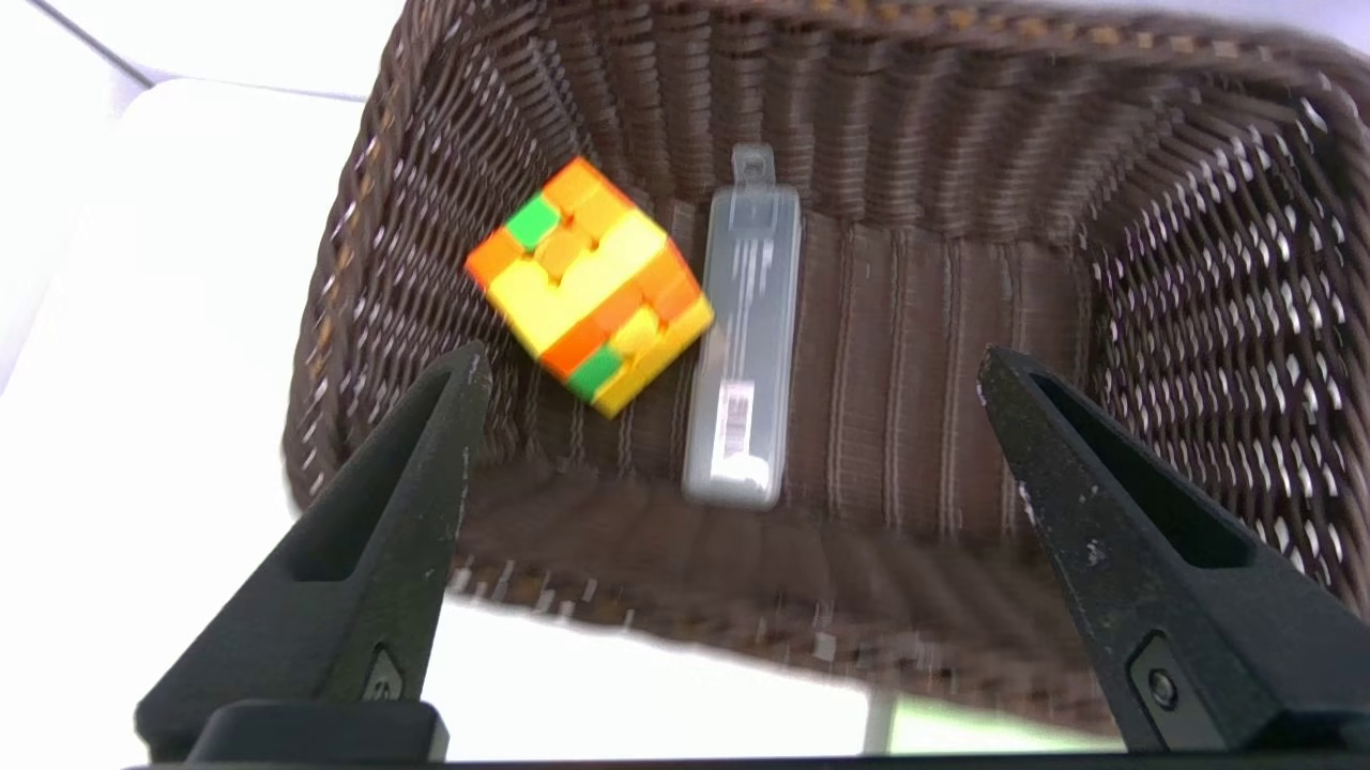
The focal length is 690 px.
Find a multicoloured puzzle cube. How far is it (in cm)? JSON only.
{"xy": [590, 283], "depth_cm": 22.8}
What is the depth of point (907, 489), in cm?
27.4
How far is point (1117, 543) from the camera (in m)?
0.086
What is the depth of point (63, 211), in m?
0.348
